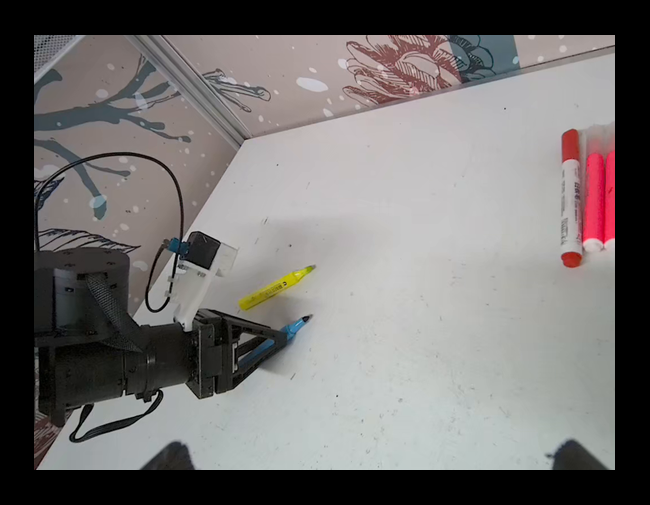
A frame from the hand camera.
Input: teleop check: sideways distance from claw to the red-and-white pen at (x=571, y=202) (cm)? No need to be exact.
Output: I'd say 18 cm to the right.
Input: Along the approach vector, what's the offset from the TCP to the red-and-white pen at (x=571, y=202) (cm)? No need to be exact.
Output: Something like 26 cm.
